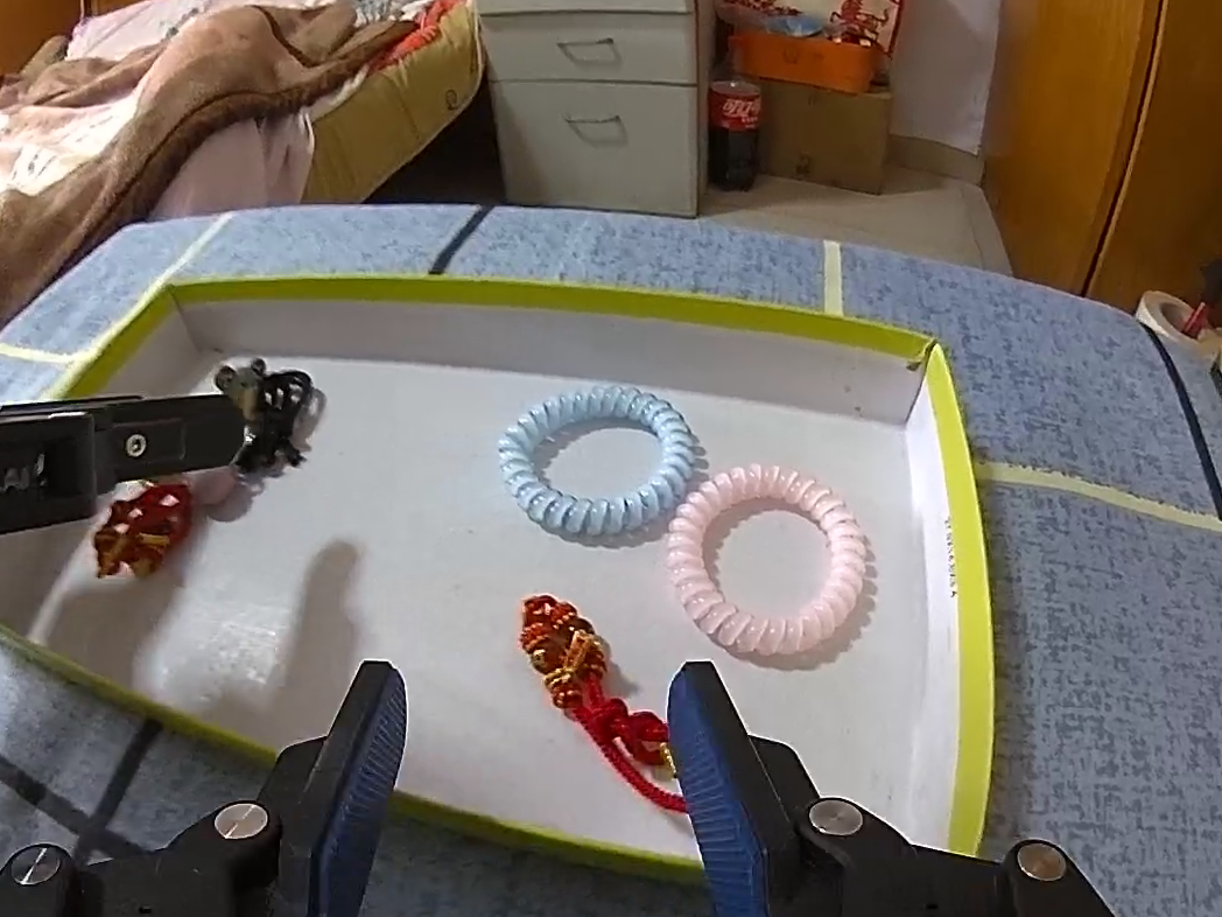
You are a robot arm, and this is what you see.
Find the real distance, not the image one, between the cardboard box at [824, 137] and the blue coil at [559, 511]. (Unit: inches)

55.3

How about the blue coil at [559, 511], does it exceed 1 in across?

yes

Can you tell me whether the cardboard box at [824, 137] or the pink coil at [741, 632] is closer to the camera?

pink coil

